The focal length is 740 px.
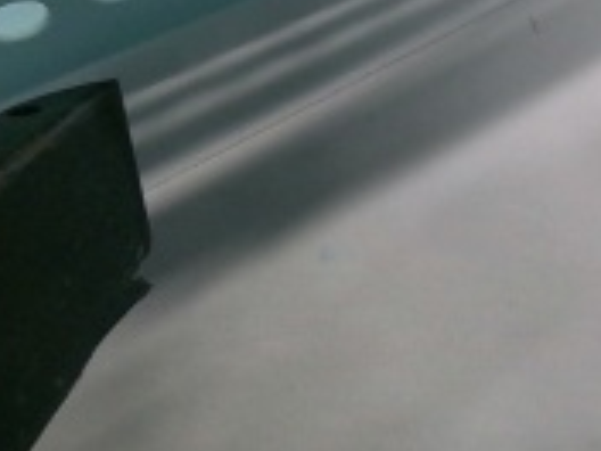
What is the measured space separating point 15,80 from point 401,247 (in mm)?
68

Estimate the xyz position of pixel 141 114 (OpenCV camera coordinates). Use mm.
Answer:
(-26, -19, 133)

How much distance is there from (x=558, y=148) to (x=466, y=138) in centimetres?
1.7

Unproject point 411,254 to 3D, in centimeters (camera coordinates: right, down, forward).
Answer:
(1.9, 0.5, 12.5)

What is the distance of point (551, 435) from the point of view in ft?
0.379

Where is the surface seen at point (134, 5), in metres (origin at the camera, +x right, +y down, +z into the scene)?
(-0.026, -0.035, 0.124)

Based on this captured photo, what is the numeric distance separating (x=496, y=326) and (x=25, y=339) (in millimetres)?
73

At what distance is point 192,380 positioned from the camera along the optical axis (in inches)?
4.79

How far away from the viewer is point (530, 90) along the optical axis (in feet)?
0.430

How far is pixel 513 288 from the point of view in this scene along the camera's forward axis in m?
0.122

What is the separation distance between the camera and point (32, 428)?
7.7 cm

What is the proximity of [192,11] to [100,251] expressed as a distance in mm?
62

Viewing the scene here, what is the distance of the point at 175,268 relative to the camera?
0.126m

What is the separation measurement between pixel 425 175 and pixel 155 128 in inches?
1.83

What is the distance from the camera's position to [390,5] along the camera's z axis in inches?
5.39

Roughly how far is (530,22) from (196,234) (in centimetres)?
7.2

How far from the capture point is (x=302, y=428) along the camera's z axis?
119 millimetres

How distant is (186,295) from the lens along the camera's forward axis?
4.93 inches
